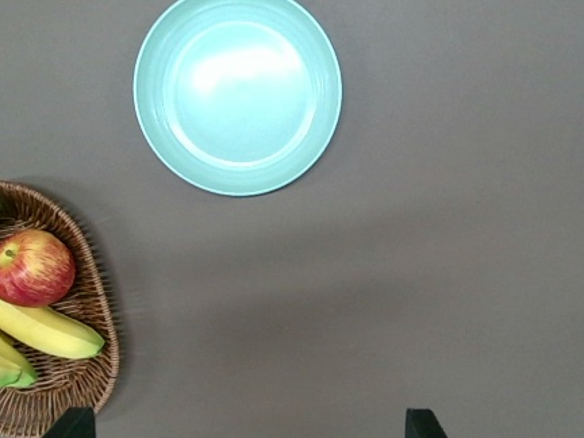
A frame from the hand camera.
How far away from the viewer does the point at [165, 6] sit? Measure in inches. About 19.9 inches
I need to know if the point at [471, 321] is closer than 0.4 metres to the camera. No
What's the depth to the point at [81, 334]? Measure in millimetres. About 520 millimetres
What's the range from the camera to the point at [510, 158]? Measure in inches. About 21.1 inches
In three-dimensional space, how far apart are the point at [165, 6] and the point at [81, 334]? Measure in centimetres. About 33.4 centimetres
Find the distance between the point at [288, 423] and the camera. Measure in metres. About 0.581 metres
